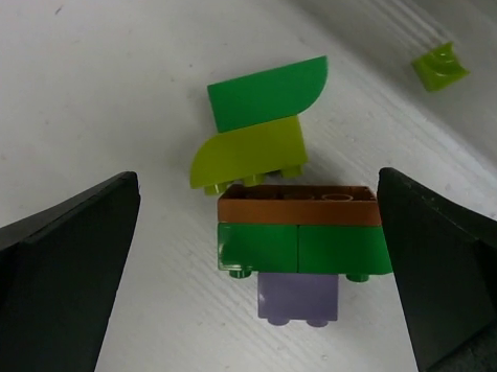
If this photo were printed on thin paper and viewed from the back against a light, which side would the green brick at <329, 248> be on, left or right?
Left.
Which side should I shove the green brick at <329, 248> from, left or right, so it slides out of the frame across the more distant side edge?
Right.
